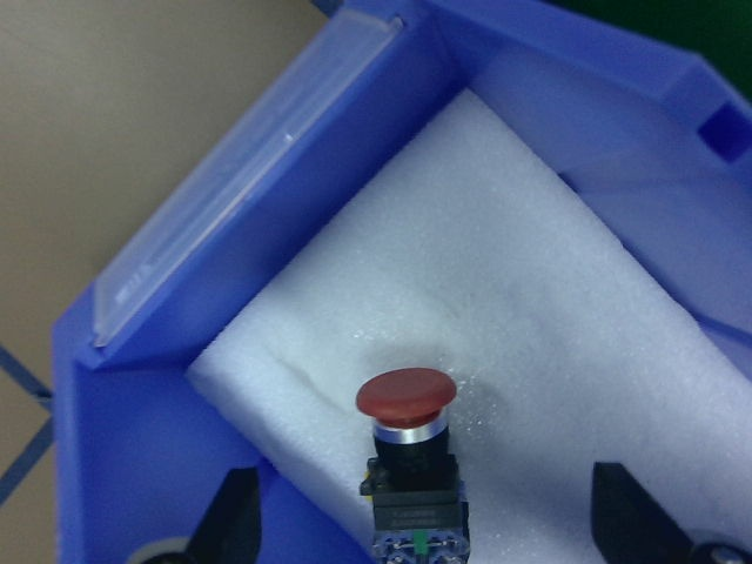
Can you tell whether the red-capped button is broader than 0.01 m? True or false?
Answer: True.
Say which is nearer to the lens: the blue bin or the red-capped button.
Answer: blue bin
